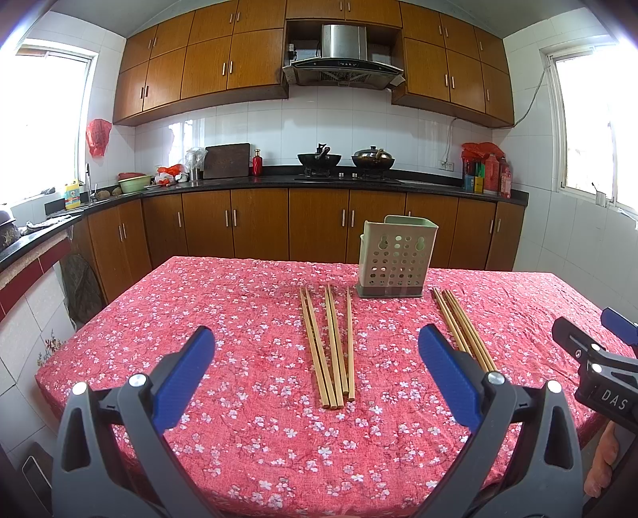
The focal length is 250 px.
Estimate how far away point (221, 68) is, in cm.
133.1
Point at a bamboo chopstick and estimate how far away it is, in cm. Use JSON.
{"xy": [304, 310], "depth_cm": 40.5}
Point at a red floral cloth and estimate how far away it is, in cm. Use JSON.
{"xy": [255, 439], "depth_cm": 18.5}
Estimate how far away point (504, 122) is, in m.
1.476
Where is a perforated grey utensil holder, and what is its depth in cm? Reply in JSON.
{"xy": [395, 252], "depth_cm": 42.3}
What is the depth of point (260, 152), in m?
1.952
